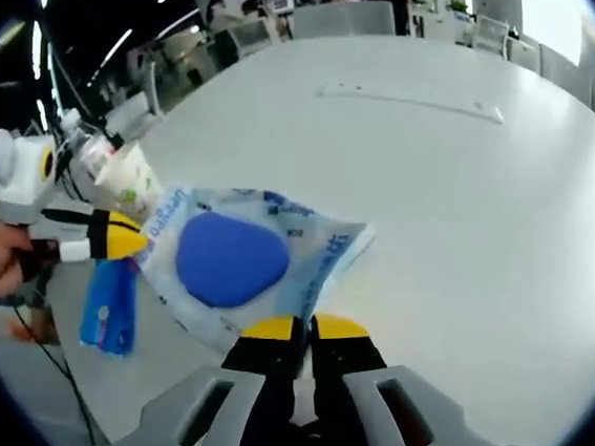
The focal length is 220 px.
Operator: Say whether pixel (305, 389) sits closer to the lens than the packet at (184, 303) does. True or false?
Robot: true
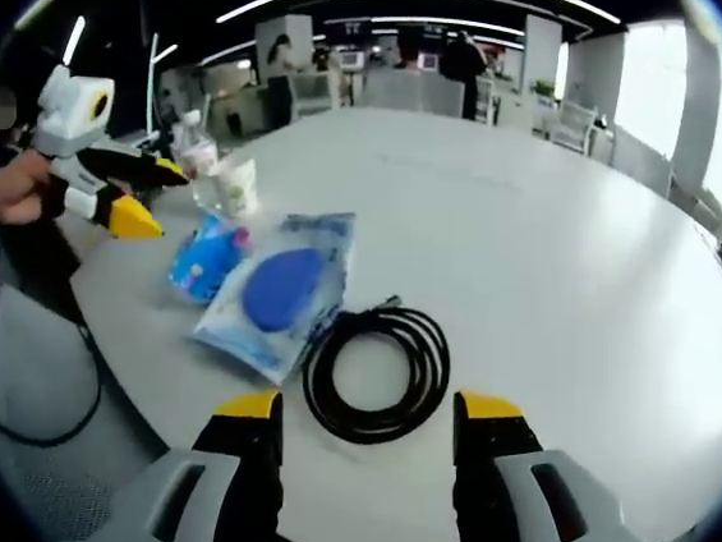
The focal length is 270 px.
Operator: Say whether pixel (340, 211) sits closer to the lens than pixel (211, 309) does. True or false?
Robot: false
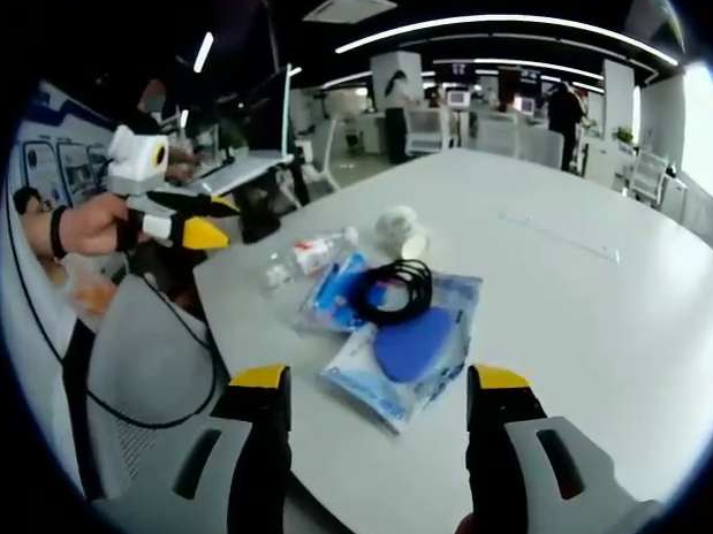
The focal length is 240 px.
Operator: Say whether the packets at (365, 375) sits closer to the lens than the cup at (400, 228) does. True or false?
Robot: true
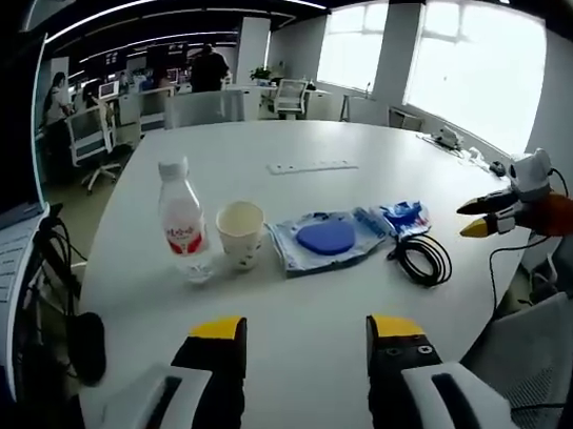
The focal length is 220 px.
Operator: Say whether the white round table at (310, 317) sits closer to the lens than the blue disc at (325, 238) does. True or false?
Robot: true
